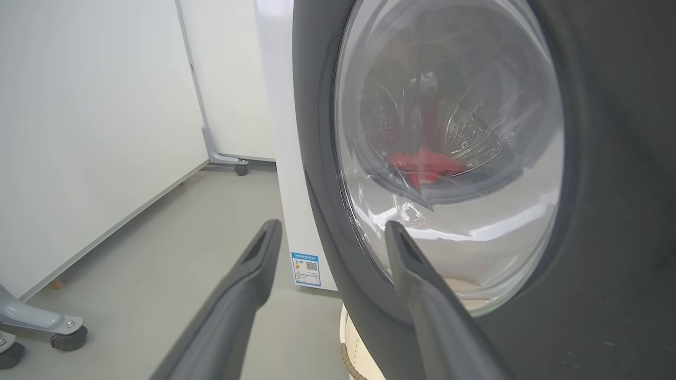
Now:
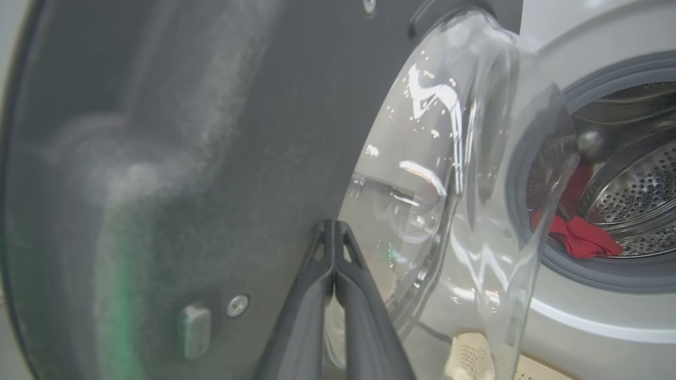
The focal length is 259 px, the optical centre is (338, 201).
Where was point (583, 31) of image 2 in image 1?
out of view
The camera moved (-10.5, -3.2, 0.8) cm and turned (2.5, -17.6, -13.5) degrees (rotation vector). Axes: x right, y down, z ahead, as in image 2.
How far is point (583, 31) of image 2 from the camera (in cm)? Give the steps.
In image 1: out of view, so can't triangulate
Depth ≈ 29.5 cm
